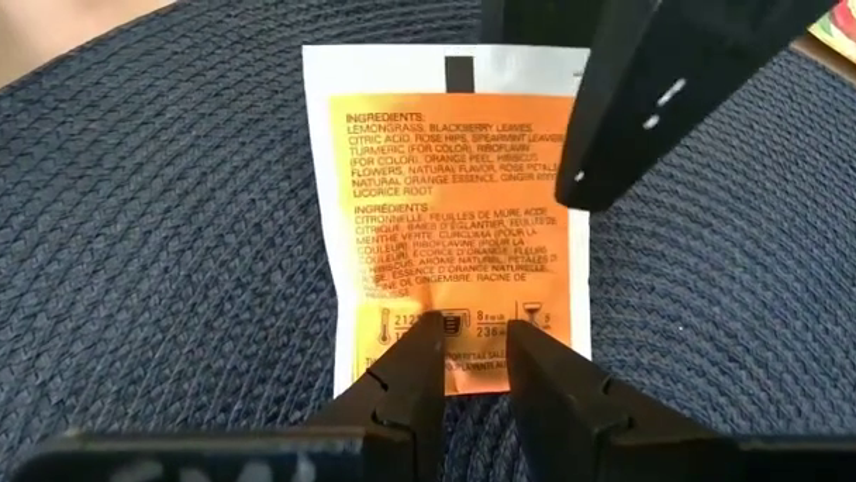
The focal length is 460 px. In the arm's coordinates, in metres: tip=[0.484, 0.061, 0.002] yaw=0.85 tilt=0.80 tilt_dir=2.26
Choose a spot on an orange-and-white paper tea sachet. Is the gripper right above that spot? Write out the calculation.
Orange-and-white paper tea sachet: at (454, 231)
Spot straight below the gripper: (478, 337)
Offset right in the picture: about -0.009 m
Offset up in the picture: about 0.020 m
Picture right, in the arm's axes = (cos(yaw), sin(yaw)) = (cos(0.85), sin(0.85)) = (0.660, 0.751)
Picture up, in the arm's axes = (-sin(yaw), cos(yaw)) = (-0.751, 0.660)
Move = offset right * picture right + offset up * picture up = -0.009 * (0.660, 0.751) + 0.020 * (-0.751, 0.660) = (-0.021, 0.006) m
Target = tip + move = (0.484, 0.061) + (-0.021, 0.006) = (0.463, 0.067) m
Distance to move = sqrt((-0.021)^2 + 0.006^2) = 0.022 m
Lined up (within 0.02 m)? 0.022 >= 0.02, so no
